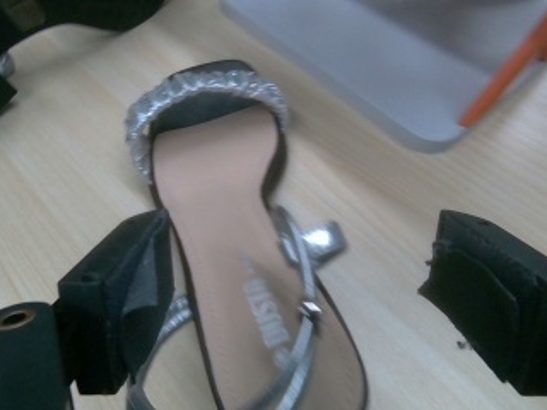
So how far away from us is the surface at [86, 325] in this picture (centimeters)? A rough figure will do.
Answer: The camera is 6 cm from the surface at [86, 325].
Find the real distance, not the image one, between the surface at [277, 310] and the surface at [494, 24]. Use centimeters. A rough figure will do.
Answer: approx 30 cm
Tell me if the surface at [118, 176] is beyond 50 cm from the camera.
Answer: No
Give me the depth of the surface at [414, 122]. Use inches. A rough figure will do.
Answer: Estimated at 10 in.
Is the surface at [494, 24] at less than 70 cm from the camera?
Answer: Yes
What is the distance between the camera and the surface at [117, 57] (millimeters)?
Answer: Estimated at 283 mm.
